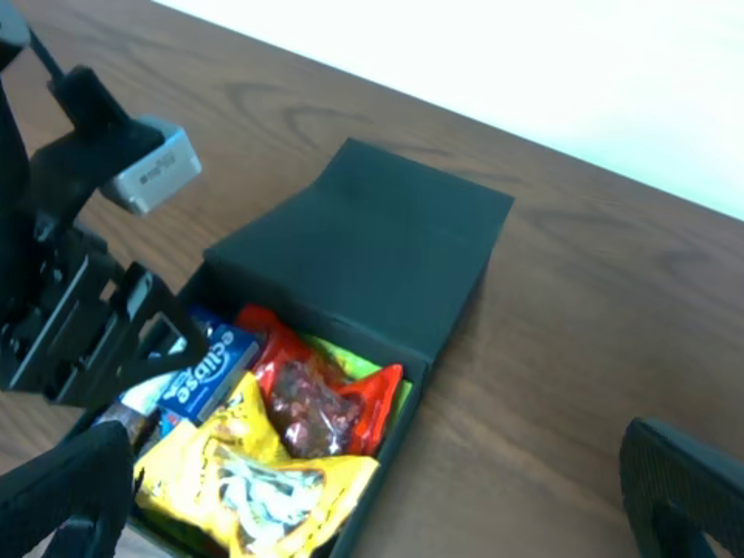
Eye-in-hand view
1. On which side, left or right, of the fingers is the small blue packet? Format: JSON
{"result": "left"}
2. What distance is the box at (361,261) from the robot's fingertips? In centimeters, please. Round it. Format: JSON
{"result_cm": 36}
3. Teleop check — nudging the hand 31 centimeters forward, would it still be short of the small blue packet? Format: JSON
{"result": false}
